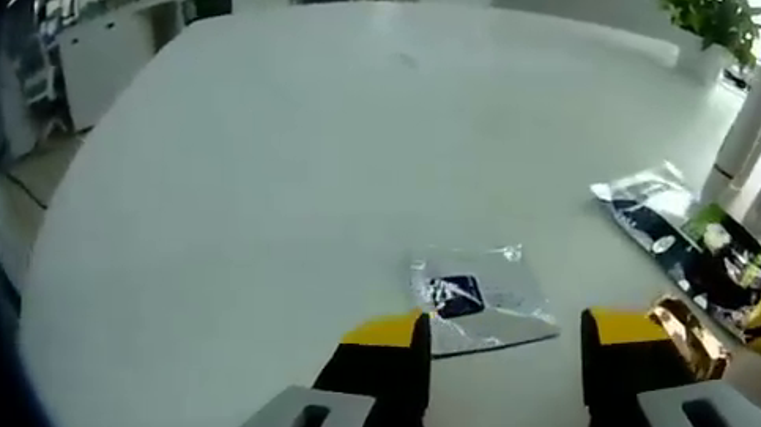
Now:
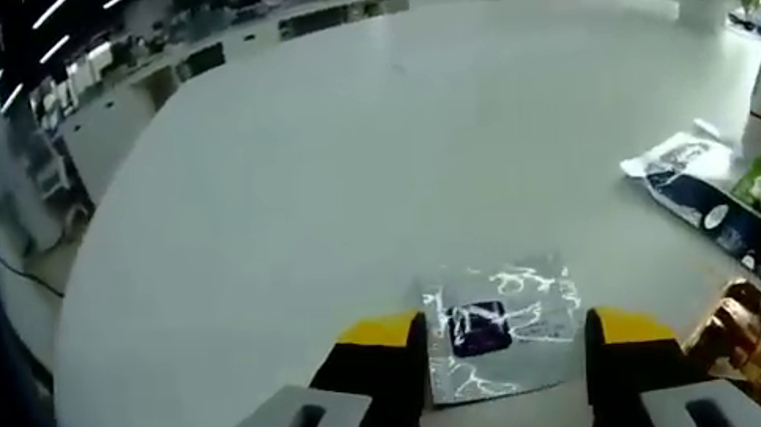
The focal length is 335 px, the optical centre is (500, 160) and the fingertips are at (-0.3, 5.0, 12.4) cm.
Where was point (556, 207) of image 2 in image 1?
[532, 212]
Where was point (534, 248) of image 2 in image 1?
[507, 241]
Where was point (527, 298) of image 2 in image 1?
[497, 277]
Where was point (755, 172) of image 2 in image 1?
[707, 217]
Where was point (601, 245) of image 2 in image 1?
[563, 248]
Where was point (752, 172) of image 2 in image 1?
[704, 216]
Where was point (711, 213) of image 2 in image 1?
[659, 241]
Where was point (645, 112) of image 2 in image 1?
[622, 147]
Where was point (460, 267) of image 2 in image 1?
[446, 247]
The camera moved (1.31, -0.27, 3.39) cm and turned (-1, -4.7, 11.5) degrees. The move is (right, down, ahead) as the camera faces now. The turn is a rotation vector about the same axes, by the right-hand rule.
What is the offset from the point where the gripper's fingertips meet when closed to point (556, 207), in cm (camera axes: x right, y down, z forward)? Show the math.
Same point in image 1: (532, 212)
Lens distortion: too large to triangulate
Estimated depth ≈ 18.1 cm
Right of the camera = (x - centre x) × depth / focal length = (556 - 500) × 18.1 / 335 = 3.0 cm
Down from the camera = (y - centre y) × depth / focal length = (207 - 160) × 18.1 / 335 = 2.5 cm
Offset = (right, down, depth) - fingertips = (3.0, 2.5, 18.1) - (-0.3, 5.0, 12.4) = (3.3, -2.5, 5.7) cm
Would the fingertips close on that exact spot? no
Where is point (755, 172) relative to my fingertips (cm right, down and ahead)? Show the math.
Same point in image 1: (707, 217)
Lens distortion: too large to triangulate
Estimated depth ≈ 18.9 cm
Right of the camera ≈ 18.3 cm
Down from the camera ≈ 0.8 cm
Offset = (right, down, depth) - fingertips = (18.3, 0.8, 18.9) - (-0.3, 5.0, 12.4) = (18.6, -4.2, 6.5) cm
Would the fingertips close on that exact spot? no
